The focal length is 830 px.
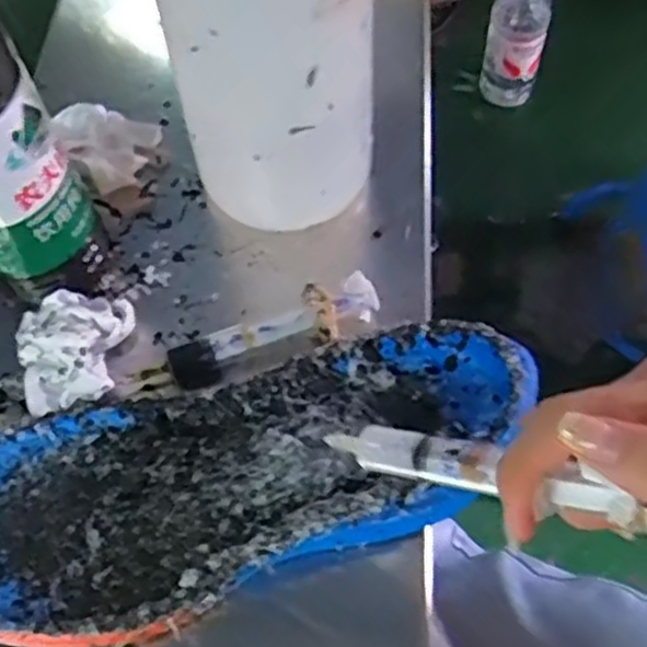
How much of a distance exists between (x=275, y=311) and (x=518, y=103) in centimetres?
122.8

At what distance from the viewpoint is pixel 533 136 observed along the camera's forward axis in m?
1.51

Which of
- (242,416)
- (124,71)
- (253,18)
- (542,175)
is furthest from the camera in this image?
(542,175)

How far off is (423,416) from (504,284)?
1216mm

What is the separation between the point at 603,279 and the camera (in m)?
1.33

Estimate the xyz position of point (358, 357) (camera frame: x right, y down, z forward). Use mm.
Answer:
(16, 15, 369)

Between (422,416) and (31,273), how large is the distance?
0.20 metres

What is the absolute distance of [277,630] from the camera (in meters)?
0.35

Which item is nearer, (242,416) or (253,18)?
(253,18)

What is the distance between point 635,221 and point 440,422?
0.97 meters

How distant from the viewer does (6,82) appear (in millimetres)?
330

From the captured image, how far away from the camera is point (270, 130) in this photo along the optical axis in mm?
374

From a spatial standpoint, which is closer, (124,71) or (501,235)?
(124,71)

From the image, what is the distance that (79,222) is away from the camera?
0.40 meters

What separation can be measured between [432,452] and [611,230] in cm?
108.7

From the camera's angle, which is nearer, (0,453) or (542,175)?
(0,453)

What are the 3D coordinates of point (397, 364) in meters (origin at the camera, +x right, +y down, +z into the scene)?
(0.034, 0.018, 0.371)

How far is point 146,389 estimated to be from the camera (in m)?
0.41

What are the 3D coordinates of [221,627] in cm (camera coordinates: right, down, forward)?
(-4.3, 12.9, 34.7)

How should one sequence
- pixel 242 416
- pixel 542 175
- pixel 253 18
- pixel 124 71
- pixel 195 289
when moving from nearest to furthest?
1. pixel 253 18
2. pixel 242 416
3. pixel 195 289
4. pixel 124 71
5. pixel 542 175

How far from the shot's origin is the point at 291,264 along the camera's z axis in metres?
0.44

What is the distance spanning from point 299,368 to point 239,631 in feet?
0.38

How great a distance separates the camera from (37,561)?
344mm
